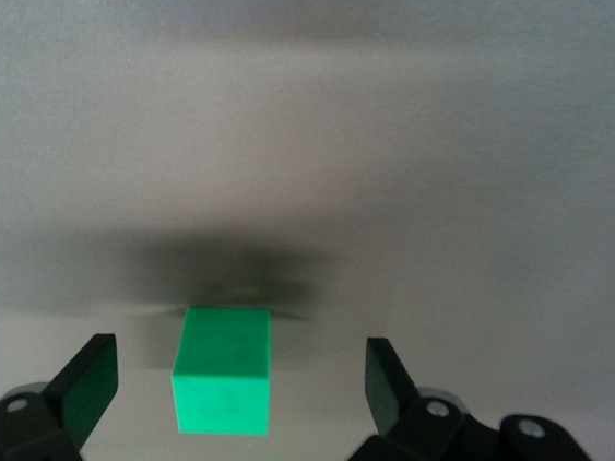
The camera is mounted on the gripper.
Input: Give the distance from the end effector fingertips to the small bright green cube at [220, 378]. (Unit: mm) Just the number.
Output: 19
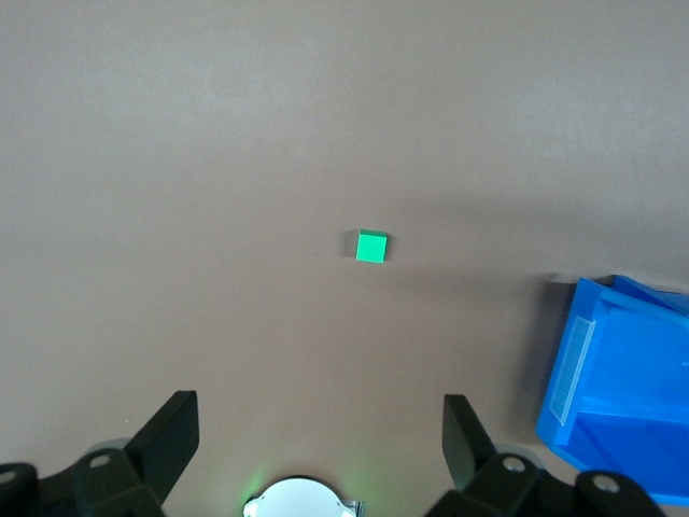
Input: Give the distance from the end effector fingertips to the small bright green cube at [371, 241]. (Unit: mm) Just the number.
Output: 386
